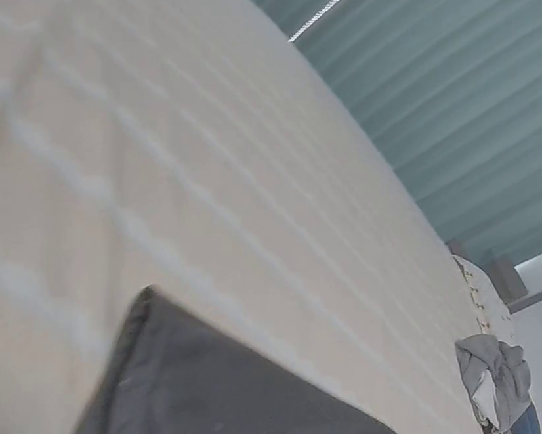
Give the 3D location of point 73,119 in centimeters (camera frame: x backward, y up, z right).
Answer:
(-20.5, 6.8, -12.5)

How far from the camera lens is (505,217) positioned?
165.4 cm

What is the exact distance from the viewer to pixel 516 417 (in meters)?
0.523

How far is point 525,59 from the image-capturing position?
4.226 feet

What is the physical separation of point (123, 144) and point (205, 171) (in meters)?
0.078

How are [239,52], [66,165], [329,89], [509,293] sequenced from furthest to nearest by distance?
[509,293], [329,89], [239,52], [66,165]

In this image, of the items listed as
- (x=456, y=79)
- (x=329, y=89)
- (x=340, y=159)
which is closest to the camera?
(x=340, y=159)

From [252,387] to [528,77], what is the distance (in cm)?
179.3

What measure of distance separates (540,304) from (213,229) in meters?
1.817

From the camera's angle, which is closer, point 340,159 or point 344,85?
point 340,159

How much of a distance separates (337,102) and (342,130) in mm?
290

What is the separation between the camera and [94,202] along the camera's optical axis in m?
0.186

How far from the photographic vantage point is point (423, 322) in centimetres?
55.1

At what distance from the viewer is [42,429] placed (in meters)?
0.099

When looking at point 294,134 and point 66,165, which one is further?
point 294,134

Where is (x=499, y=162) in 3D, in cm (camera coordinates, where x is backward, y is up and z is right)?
(-153.2, 32.0, 111.2)

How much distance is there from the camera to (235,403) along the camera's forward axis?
0.536 feet

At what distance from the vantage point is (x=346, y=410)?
9.16 inches

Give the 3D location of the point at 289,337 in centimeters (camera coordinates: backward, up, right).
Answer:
(-25.0, -9.2, 1.5)

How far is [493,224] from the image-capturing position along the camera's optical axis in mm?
1689

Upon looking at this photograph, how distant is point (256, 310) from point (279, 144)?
27.9cm

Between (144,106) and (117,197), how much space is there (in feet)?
0.356

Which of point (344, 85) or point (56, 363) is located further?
point (344, 85)
